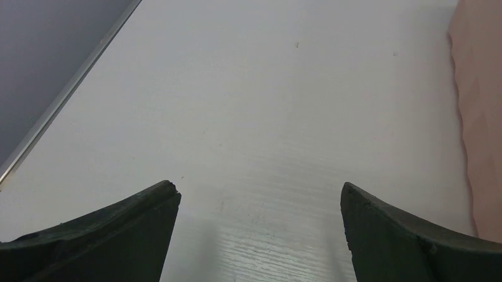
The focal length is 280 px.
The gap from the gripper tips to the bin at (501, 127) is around 143mm.
